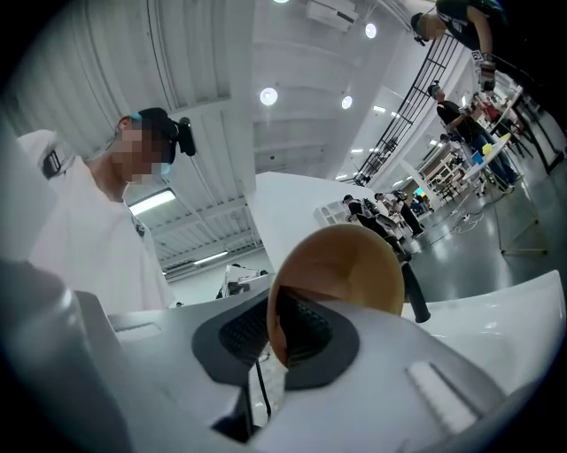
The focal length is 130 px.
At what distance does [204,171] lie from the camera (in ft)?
6.345

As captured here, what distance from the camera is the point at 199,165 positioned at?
1.818m

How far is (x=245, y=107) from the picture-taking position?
46.32 inches

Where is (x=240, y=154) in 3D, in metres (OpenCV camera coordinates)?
(-0.560, -0.942, 1.680)

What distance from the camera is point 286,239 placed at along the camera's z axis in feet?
9.309

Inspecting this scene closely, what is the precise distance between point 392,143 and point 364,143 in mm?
2271

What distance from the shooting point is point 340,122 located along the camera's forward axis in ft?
16.428

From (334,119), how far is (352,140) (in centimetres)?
153.4

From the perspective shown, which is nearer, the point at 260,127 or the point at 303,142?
the point at 260,127

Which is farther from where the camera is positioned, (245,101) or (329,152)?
(329,152)

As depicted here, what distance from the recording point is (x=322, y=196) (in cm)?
364.2

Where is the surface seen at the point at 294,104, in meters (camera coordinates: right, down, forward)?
(0.485, -4.307, 3.923)

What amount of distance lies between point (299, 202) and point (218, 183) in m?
1.989

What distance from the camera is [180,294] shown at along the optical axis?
3.789m

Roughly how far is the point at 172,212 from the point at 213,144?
5.851 feet

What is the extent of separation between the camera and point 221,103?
1.079m

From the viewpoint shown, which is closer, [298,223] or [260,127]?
[298,223]
